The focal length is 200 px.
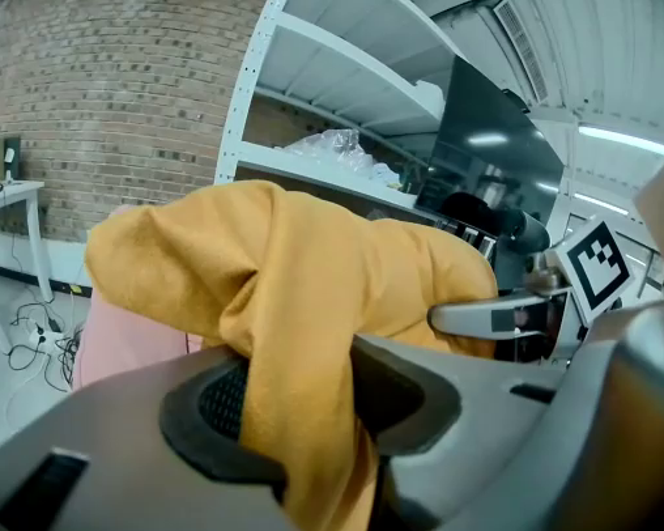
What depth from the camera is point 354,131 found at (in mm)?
591

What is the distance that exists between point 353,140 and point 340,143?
48 mm

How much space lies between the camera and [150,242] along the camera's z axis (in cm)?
7.8

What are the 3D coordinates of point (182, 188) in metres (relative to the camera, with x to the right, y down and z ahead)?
(-0.837, -0.416, 0.865)

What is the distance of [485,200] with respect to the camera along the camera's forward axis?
824 mm

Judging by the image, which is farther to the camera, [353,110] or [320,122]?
[320,122]

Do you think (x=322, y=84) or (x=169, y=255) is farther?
(x=322, y=84)

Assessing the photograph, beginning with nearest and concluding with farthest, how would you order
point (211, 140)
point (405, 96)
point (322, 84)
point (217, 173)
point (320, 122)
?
point (217, 173), point (405, 96), point (322, 84), point (211, 140), point (320, 122)

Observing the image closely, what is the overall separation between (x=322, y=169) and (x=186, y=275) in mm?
568

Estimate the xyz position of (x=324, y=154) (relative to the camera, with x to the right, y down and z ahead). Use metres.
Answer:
(-0.018, -0.361, 0.584)

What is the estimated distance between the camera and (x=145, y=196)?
2.538ft

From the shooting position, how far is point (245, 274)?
0.285ft

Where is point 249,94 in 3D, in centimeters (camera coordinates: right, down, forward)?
(-20.6, -43.9, 36.8)

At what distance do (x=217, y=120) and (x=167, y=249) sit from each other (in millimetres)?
1174

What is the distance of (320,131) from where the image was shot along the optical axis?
1073 mm

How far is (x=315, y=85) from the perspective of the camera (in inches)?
27.07

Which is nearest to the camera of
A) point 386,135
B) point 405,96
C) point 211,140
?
point 405,96

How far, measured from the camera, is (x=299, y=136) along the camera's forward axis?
1033 mm

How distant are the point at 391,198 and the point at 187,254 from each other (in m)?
0.78

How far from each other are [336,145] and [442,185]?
48.4 cm

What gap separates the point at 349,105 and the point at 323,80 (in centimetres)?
26.5

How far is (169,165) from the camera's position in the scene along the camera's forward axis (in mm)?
771

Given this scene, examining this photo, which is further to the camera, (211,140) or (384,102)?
(211,140)
